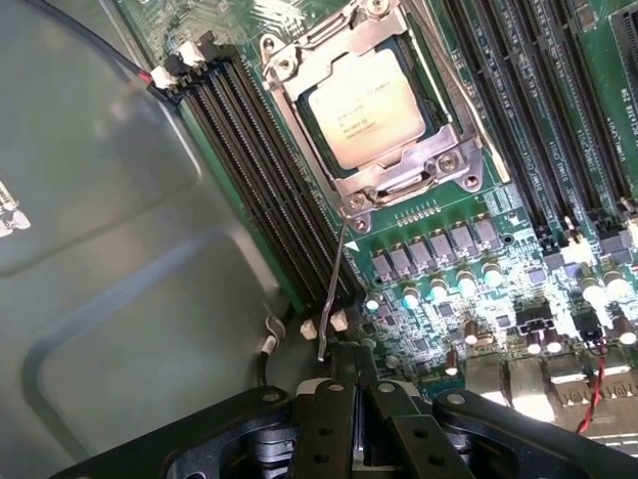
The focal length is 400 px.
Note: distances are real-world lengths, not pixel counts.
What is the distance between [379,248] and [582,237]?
0.291ft

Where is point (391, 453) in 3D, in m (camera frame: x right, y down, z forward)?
(0.016, 0.046, 0.085)

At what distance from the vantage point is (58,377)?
12.8cm

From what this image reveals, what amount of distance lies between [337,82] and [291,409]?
134mm

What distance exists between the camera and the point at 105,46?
0.617ft

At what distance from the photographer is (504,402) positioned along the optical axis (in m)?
0.186

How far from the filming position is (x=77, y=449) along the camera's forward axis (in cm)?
12.6

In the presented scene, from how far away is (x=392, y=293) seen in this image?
0.216 metres

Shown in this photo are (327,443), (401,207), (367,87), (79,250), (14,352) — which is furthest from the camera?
(401,207)

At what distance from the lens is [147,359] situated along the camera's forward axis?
0.518 feet

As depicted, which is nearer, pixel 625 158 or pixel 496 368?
pixel 625 158

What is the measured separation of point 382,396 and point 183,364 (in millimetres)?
101

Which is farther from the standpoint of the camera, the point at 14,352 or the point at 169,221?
the point at 169,221

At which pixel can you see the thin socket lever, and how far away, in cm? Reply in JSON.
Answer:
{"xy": [332, 293], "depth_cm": 21.6}

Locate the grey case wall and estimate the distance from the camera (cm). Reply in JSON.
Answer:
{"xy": [118, 252], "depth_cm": 16.1}

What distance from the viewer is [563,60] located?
149 mm

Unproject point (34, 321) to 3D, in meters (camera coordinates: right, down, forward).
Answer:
(-0.091, 0.026, 0.127)

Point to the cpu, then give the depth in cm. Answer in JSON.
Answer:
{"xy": [365, 110], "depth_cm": 17.5}

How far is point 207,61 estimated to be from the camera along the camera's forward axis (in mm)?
181

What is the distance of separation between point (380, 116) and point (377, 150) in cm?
1.5
